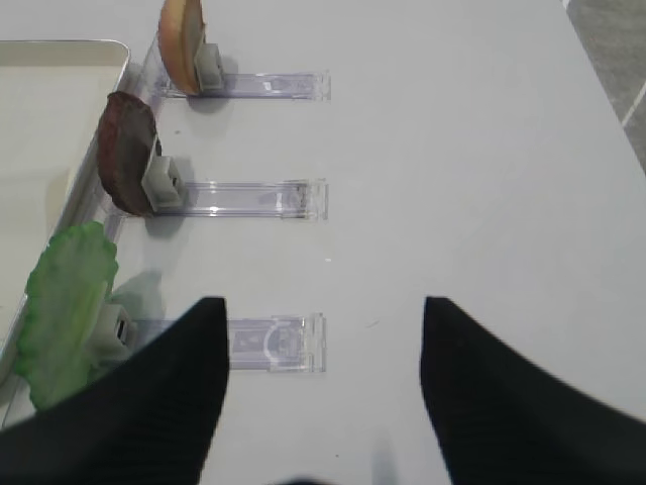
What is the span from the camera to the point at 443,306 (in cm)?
11.0

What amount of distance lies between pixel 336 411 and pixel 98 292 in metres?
0.165

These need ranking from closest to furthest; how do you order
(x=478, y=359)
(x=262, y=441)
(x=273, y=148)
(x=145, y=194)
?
(x=478, y=359) → (x=262, y=441) → (x=145, y=194) → (x=273, y=148)

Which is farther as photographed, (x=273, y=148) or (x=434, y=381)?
(x=273, y=148)

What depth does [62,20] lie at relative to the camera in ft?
1.894

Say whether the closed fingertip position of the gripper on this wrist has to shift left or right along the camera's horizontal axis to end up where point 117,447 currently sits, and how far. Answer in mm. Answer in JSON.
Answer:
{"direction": "left", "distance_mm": 25}

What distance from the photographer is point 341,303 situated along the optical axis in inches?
13.97

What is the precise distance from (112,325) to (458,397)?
0.261 metres

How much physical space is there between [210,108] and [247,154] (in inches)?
2.94

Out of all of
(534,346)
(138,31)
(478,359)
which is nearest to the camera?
(478,359)

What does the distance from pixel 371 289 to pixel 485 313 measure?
81 mm

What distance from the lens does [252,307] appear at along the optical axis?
35.3 centimetres

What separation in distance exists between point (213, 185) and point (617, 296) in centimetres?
32.3

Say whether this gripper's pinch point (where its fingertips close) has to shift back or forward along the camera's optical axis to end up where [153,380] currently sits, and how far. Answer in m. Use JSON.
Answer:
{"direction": "back", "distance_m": 0.042}

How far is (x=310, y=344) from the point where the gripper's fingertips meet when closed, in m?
0.222

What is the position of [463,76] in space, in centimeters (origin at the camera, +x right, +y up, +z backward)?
(14.1, 15.4, -50.6)

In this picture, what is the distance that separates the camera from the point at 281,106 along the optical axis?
0.482m

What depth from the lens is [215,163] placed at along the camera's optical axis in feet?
1.437

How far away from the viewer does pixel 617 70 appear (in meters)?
1.643

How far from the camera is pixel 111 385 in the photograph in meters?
0.079

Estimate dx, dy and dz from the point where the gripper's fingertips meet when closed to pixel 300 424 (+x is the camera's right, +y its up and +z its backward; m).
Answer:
(-0.015, -0.097, -0.183)

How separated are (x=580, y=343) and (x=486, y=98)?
25.4 cm

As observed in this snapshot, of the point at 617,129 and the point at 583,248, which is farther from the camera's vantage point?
the point at 617,129

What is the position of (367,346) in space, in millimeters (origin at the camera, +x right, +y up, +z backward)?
(29, -81, -335)

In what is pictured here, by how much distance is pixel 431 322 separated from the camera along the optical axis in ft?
0.361

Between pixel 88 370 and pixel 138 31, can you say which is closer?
pixel 88 370

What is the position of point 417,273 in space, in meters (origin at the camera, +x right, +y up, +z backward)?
(0.069, -0.035, -0.369)
